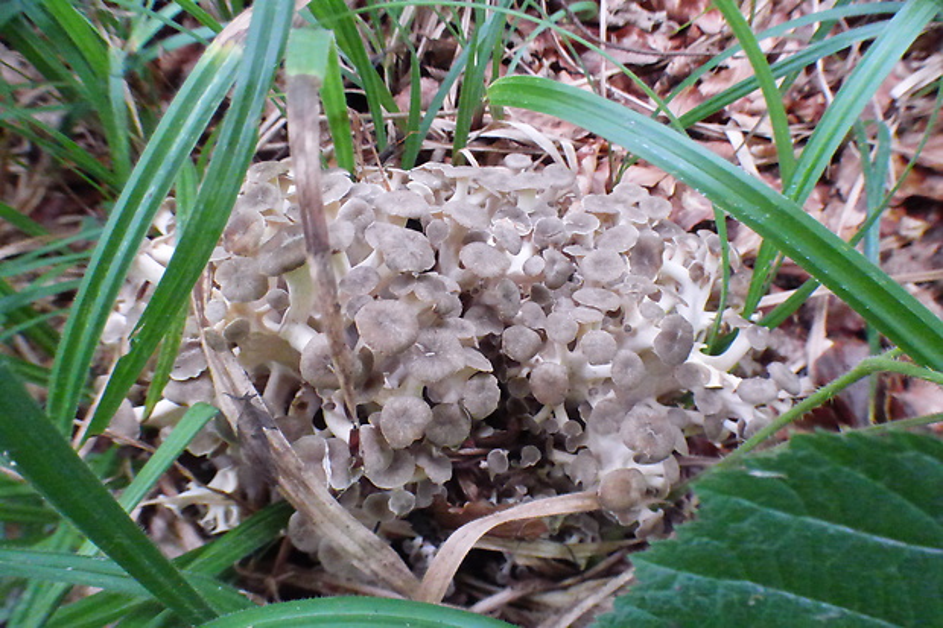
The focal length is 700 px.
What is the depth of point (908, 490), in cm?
13.7
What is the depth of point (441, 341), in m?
0.20
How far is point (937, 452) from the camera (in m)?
0.14
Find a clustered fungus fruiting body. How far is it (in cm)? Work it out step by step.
Location: (481, 338)
Edge pixels: (116, 314), (797, 380)
Span in the image = √((797 - 116)² + (380 - 314)²) = 684 px
Real span ≈ 22.1 cm
Depth = focal length · real span / span in the image = 700 · 22.1 / 684 = 22.6 cm
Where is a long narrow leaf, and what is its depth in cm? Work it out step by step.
Location: (137, 221)
Edge pixels: (49, 412), (219, 44)
Span in the image = √((219 - 49)² + (412 - 44)²) = 405 px
Real span ≈ 10.4 cm
Depth = focal length · real span / span in the image = 700 · 10.4 / 405 = 18.0 cm
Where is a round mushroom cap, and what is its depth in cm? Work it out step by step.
Location: (400, 247)
Edge pixels: (367, 228), (432, 265)
Span in the image = √((432 - 367)² + (265 - 228)²) = 75 px
Real span ≈ 2.3 cm
Depth = focal length · real span / span in the image = 700 · 2.3 / 75 = 21.5 cm
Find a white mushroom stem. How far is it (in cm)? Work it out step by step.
Location: (298, 295)
Edge pixels: (297, 321), (301, 265)
Span in the image = √((301 - 297)² + (321 - 265)²) = 56 px
Real span ≈ 1.8 cm
Depth = focal length · real span / span in the image = 700 · 1.8 / 56 = 22.5 cm
